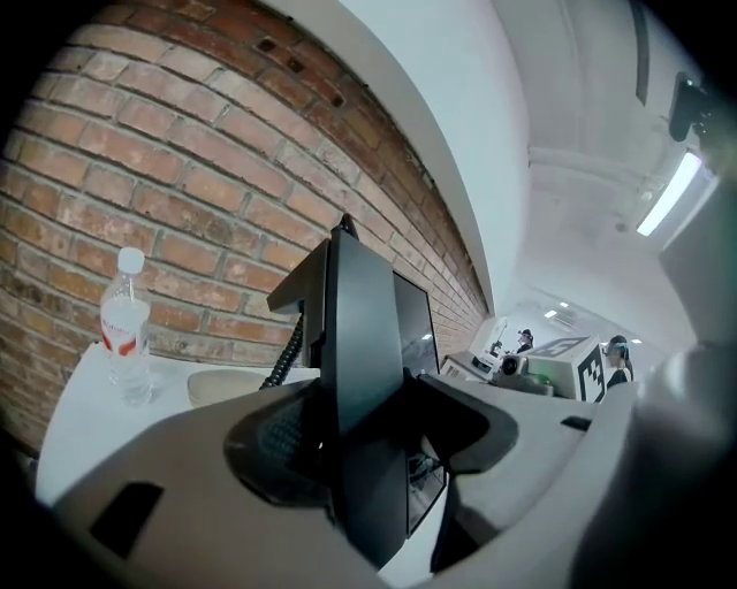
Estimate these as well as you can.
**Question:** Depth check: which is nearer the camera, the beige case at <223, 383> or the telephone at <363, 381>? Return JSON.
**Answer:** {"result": "telephone"}

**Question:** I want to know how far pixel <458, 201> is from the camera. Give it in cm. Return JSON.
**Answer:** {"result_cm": 51.7}

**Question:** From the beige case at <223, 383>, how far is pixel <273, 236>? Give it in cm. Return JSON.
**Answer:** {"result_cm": 28.2}

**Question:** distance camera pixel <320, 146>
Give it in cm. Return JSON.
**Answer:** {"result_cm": 28.7}

